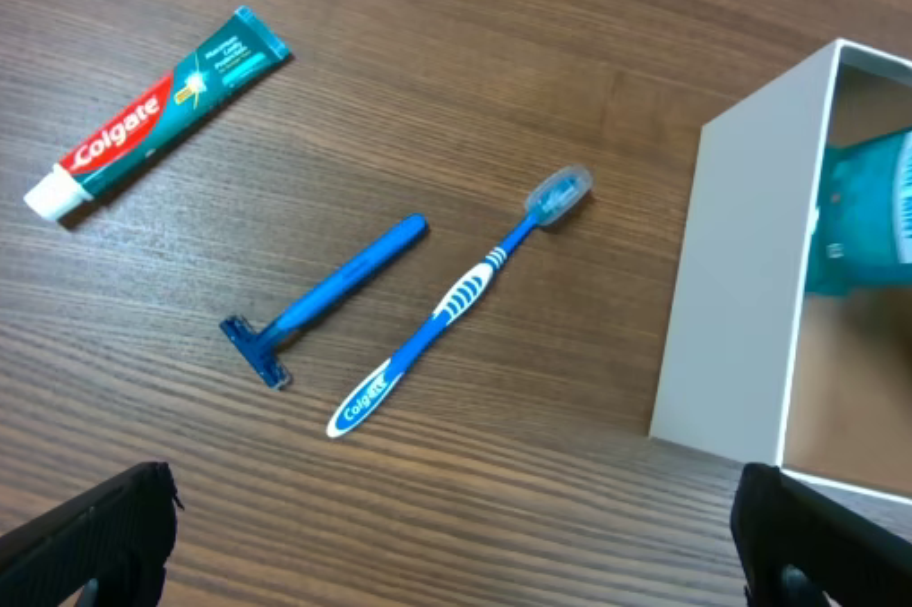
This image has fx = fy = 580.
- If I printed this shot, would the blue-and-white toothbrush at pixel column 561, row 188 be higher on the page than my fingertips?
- Yes.
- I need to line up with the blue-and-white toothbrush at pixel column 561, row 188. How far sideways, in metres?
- 0.054 m to the right.
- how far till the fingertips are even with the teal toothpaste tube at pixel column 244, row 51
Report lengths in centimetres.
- Approx. 24.8 cm.
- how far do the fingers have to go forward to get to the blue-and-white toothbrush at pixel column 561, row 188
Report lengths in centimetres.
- Approx. 22.4 cm.
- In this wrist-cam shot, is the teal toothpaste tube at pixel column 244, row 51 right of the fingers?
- No.
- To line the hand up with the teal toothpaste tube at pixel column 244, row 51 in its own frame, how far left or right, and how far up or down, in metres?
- 0.109 m to the left, then 0.050 m up.
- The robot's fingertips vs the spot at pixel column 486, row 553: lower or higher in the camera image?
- Higher.
